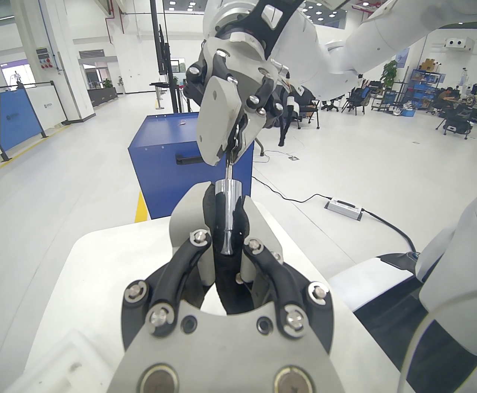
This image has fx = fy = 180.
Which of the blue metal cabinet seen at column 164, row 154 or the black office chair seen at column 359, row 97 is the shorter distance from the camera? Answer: blue metal cabinet
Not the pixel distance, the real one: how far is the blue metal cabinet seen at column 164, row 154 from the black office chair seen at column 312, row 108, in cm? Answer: 455.8
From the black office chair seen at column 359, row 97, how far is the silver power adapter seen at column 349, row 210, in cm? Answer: 546.6
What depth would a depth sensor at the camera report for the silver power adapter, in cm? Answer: 148.2
